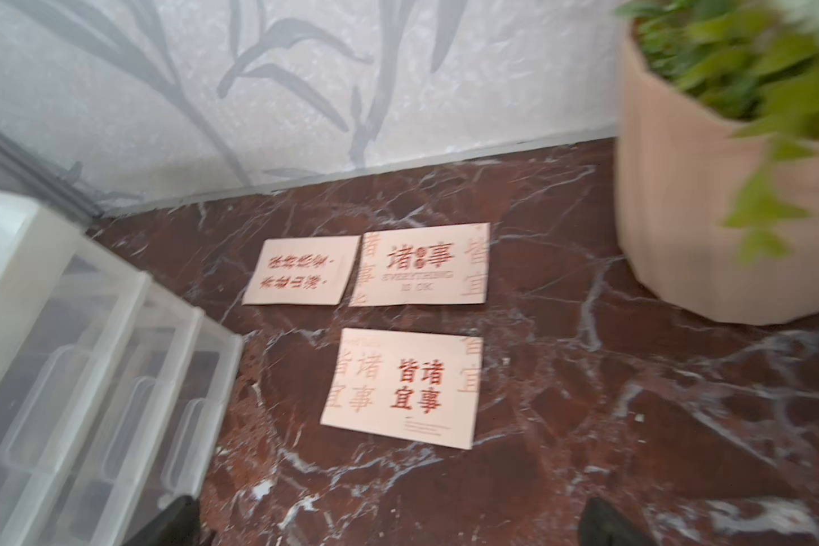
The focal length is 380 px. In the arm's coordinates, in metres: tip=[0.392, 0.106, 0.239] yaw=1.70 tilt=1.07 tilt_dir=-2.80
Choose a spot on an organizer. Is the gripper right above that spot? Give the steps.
Organizer: pixel (47, 379)
Going straight down, the gripper lands at: (498, 542)
Error right in the image ~ -0.278 m
Error up in the image ~ 0.087 m
Image right, in the arm's axes = (cos(yaw), sin(yaw)) = (cos(1.70), sin(1.70)) = (-0.129, 0.992)
Image up, in the arm's axes = (-sin(yaw), cos(yaw)) = (-0.992, -0.129)
Move = error right * image right + error up * image up = -0.278 * (-0.129, 0.992) + 0.087 * (-0.992, -0.129) = (-0.050, -0.287) m
New position = tip + move = (0.392, 0.106) + (-0.050, -0.287) = (0.342, -0.181) m
Length of the move = sqrt((-0.050)**2 + (-0.287)**2) = 0.291 m
Lined up (within 0.02 m)? 0.291 >= 0.02, so no
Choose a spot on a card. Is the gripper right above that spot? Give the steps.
Card: pixel (407, 379)
Going straight down, the gripper lands at: (498, 542)
Error right in the image ~ -0.067 m
Error up in the image ~ 0.124 m
Image right, in the arm's axes = (cos(yaw), sin(yaw)) = (cos(1.70), sin(1.70)) = (-0.129, 0.992)
Image up, in the arm's axes = (-sin(yaw), cos(yaw)) = (-0.992, -0.129)
Move = error right * image right + error up * image up = -0.067 * (-0.129, 0.992) + 0.124 * (-0.992, -0.129) = (-0.114, -0.082) m
New position = tip + move = (0.392, 0.106) + (-0.114, -0.082) = (0.278, 0.024) m
Length of the move = sqrt((-0.114)**2 + (-0.082)**2) = 0.140 m
Lined up (within 0.02 m)? 0.140 >= 0.02, so no
